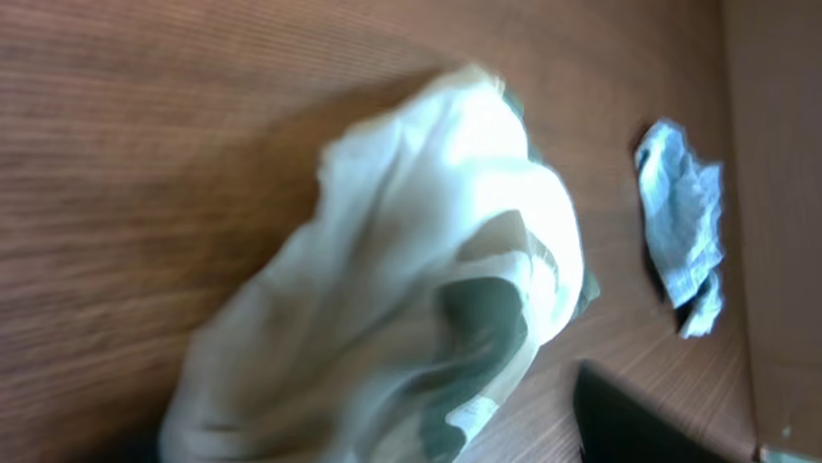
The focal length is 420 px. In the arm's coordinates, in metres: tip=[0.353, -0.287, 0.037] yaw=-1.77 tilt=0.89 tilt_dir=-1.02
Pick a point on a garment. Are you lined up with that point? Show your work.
Garment: pixel (411, 283)
Where the gripper would land if lowered vertically: (343, 361)
Offset right in the image ~ 0.017 m
Offset up in the image ~ 0.022 m
Image right, in the arm's axes = (cos(yaw), sin(yaw)) = (cos(-1.77), sin(-1.77)) = (-0.198, -0.980)
Image up, in the arm's axes = (-sin(yaw), cos(yaw)) = (0.980, -0.198)
Move = offset right * image right + offset up * image up = 0.017 * (-0.198, -0.980) + 0.022 * (0.980, -0.198) = (0.018, -0.021) m
Goal = tip + move = (0.353, -0.287) + (0.018, -0.021) = (0.371, -0.308) m
Distance to move = sqrt(0.018**2 + (-0.021)**2) = 0.028 m
Lined up (within 0.02 m)? 0.028 >= 0.02, so no
